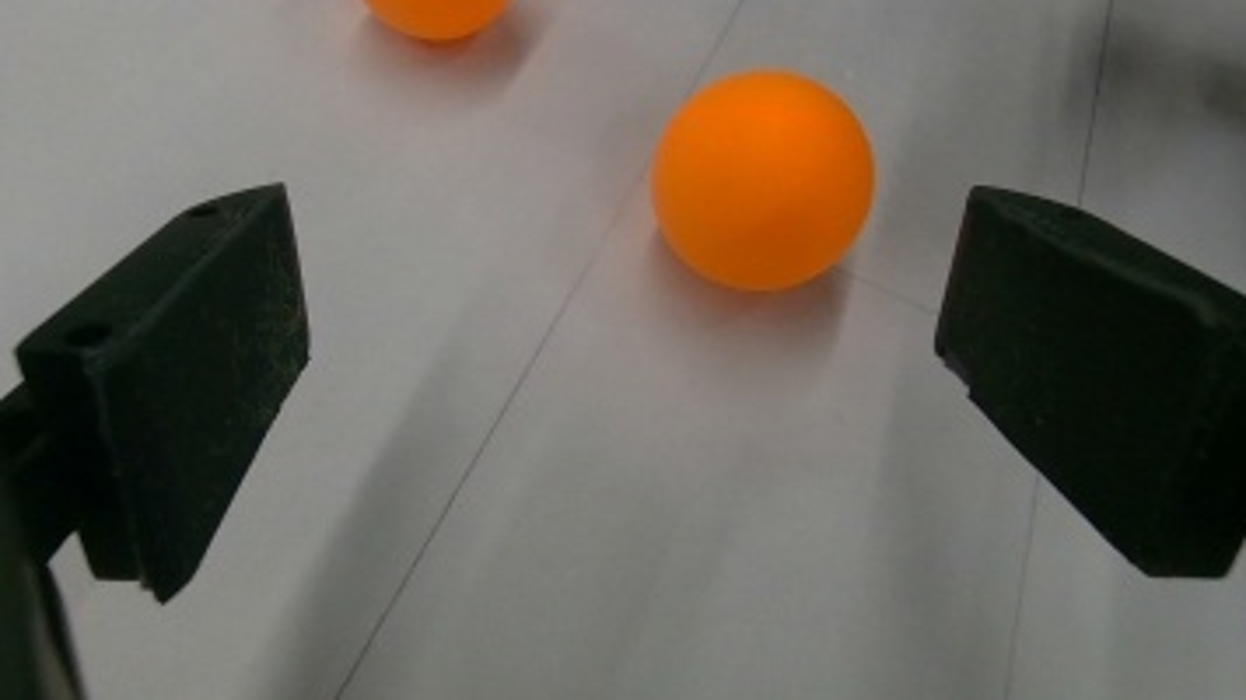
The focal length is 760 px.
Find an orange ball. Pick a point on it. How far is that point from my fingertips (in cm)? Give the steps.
Where the fingertips would meet: at (607, 257), depth ≈ 10.8 cm
Orange ball: at (761, 176), depth ≈ 12.5 cm
Ahead = object depth - fingertip depth = 12.5 - 10.8 = 1.7 cm
Right of the fingertips ≈ 2.6 cm
Down from the fingertips ≈ -1.4 cm
Total distance = sqrt(ahead^2 + right^2 + down^2) = sqrt(1.7^2 + 2.6^2 + (-1.4)^2) = 3.4 cm
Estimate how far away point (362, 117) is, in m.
0.168
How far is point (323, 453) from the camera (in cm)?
12.7
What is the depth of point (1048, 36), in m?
0.209
